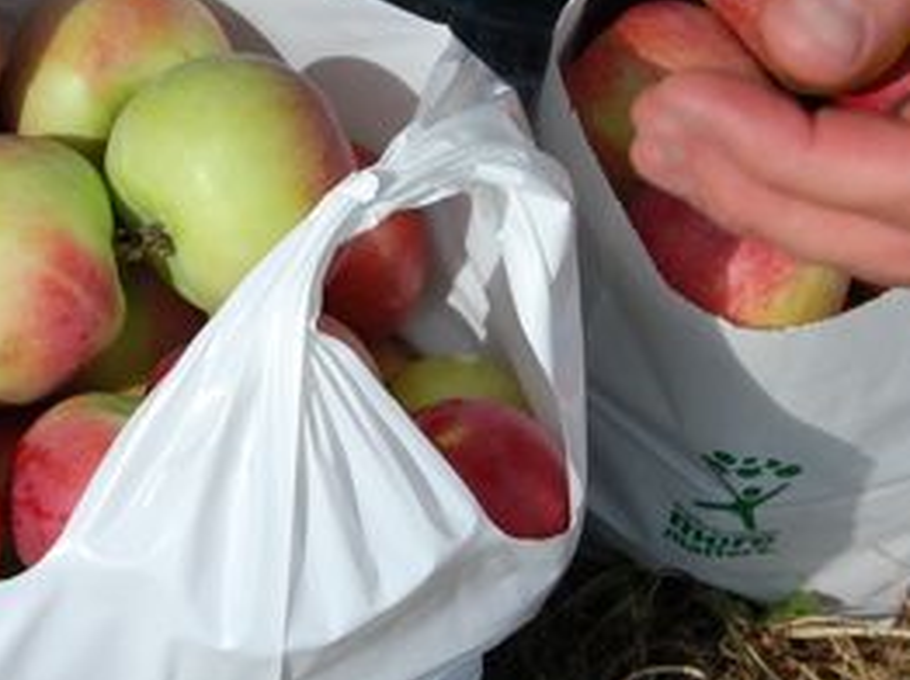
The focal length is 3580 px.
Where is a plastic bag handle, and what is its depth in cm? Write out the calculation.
Location: (422, 185)
Edge pixels: (217, 317), (564, 175)
Apparent size = √((564 − 217)² + (317 − 175)²) = 375 px
Actual size ≈ 10.3 cm
Distance = focal length × actual size / apparent size = 3580 × 10.3 / 375 = 98.3 cm
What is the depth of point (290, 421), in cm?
93.5
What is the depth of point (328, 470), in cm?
93.9
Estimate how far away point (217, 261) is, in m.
1.024
